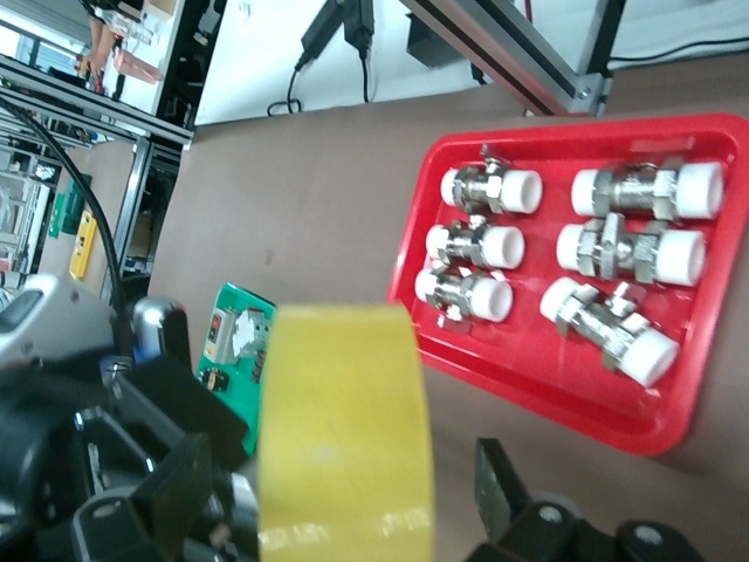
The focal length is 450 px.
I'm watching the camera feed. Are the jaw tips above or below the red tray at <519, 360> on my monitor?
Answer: below
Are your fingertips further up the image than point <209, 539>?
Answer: yes
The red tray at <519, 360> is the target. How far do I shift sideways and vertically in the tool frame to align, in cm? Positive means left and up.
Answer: -15.2, -4.8
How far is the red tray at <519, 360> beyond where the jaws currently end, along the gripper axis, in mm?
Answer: 273
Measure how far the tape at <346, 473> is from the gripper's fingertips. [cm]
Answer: 3.9
